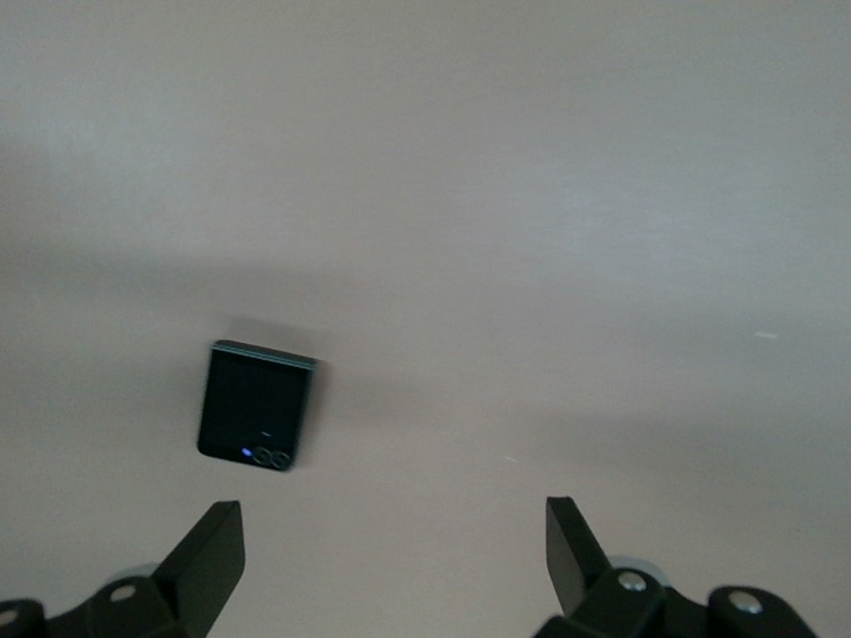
Let me know the depth of the phone at column 258, row 386. Answer in inches.

14.1 inches

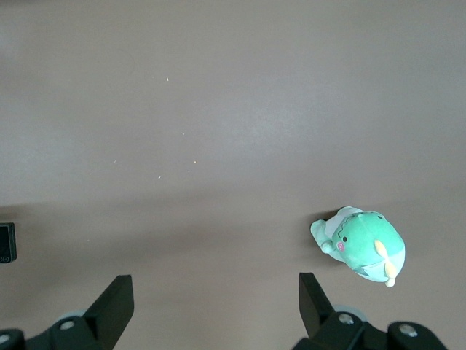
Let me know the depth of the green plush toy at column 360, row 238. Answer in inches.

17.0 inches

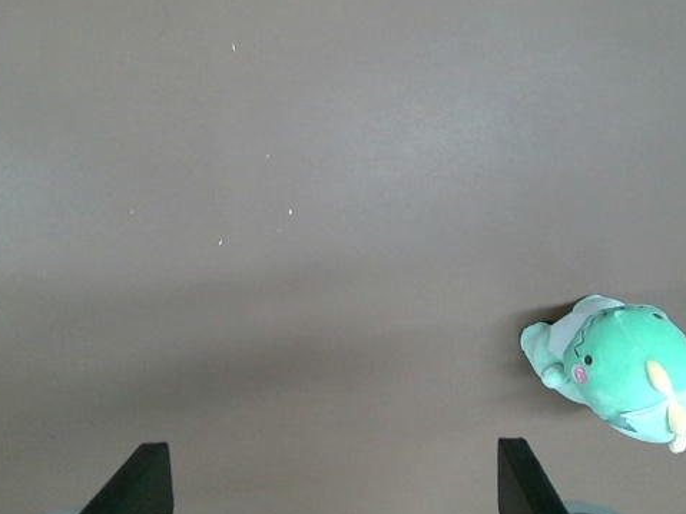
Let me know the depth of the green plush toy at column 615, row 357. Answer in inches.

16.9 inches

